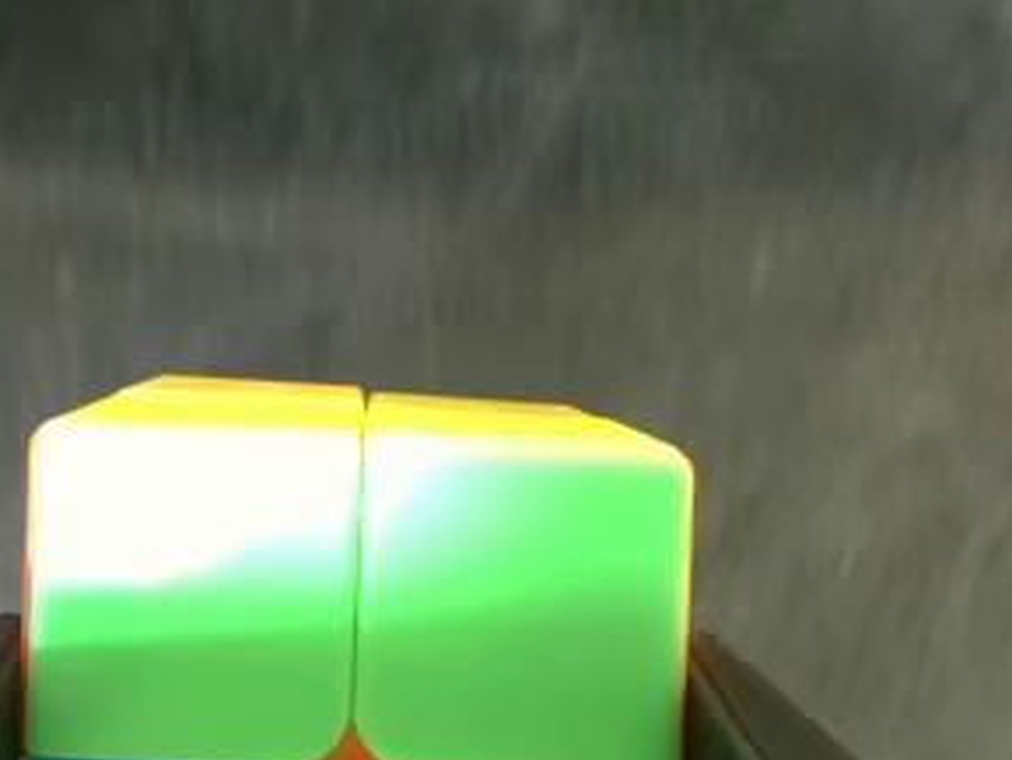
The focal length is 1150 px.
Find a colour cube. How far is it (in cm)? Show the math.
Pixel: (362, 583)
Edges: (26, 642), (684, 668)
Span in pixels = sqrt((684 - 26)^2 + (668 - 642)^2) = 659 px
True span: about 4.9 cm
Depth = focal length * true span / span in pixels = 1150 * 4.9 / 659 = 8.6 cm
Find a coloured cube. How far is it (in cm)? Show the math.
Pixel: (190, 604)
Edges: (30, 566), (355, 579)
Span in pixels = sqrt((355 - 30)^2 + (579 - 566)^2) = 325 px
True span: about 2.4 cm
Depth = focal length * true span / span in pixels = 1150 * 2.4 / 325 = 8.5 cm
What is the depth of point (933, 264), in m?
0.25
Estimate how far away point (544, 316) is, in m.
0.24
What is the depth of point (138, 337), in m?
0.23
